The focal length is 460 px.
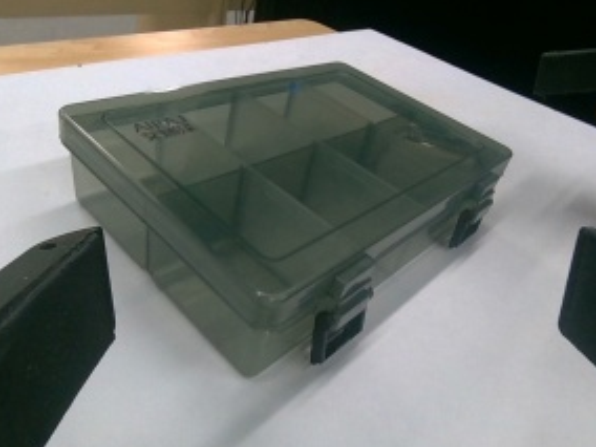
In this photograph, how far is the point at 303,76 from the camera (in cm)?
28.8

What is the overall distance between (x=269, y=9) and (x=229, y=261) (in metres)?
1.49

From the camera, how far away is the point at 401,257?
20.9 cm

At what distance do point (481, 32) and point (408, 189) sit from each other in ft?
2.93

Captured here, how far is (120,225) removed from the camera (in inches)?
7.41

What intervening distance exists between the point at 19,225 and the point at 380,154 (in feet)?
0.56

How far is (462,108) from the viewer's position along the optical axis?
1.415 ft

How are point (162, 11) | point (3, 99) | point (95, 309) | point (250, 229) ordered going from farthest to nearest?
1. point (162, 11)
2. point (3, 99)
3. point (250, 229)
4. point (95, 309)

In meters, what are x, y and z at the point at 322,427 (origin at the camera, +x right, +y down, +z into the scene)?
(0.008, 0.070, 0.154)

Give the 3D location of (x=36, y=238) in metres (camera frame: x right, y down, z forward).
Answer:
(-0.112, 0.006, 0.191)

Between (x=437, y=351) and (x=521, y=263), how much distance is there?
9.7cm

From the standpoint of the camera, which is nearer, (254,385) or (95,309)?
(95,309)

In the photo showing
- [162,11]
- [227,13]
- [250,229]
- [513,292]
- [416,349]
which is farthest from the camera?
[227,13]

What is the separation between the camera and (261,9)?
4.900ft

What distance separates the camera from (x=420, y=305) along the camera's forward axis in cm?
21.2

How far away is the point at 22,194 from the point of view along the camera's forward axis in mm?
210

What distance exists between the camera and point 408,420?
162 millimetres

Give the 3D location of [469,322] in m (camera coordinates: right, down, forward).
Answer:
(0.078, 0.045, 0.210)

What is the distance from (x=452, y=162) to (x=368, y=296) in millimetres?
102

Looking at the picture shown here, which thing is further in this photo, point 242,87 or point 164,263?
point 242,87

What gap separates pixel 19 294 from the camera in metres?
0.06

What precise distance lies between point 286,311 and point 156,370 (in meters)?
0.05

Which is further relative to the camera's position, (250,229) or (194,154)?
(194,154)
